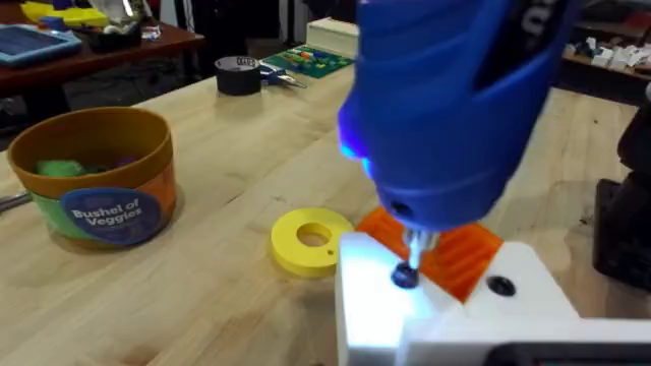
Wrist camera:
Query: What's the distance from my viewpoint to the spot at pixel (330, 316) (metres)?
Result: 0.328 m
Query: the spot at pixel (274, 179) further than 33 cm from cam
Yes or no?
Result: yes
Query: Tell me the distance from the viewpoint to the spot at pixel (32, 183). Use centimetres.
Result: 31.6 cm
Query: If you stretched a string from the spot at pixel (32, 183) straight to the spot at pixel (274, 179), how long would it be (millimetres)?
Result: 255 mm
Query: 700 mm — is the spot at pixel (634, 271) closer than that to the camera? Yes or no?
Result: yes
